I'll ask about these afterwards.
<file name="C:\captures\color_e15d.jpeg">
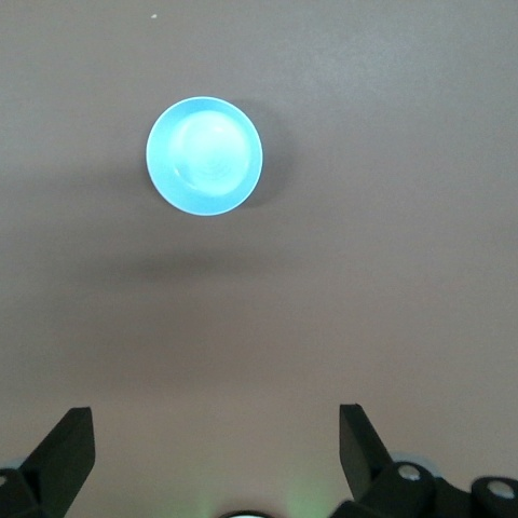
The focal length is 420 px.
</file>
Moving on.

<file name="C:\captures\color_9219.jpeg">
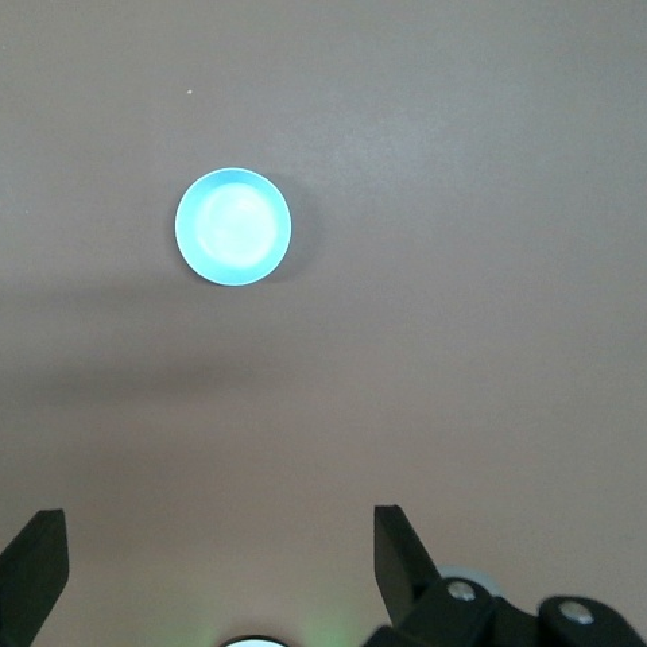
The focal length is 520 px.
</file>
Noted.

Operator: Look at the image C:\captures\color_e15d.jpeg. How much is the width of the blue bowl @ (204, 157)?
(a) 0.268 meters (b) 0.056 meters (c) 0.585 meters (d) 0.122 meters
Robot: d
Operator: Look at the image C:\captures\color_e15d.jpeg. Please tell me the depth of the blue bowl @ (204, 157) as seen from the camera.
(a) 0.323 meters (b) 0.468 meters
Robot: b
